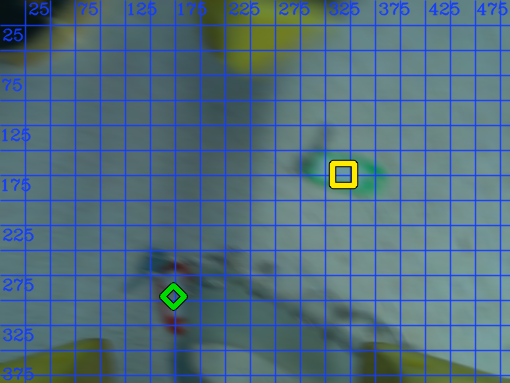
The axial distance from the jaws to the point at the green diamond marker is 129 millimeters.
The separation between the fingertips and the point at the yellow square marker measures 169 millimeters.
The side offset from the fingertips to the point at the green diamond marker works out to 41 millimeters left.
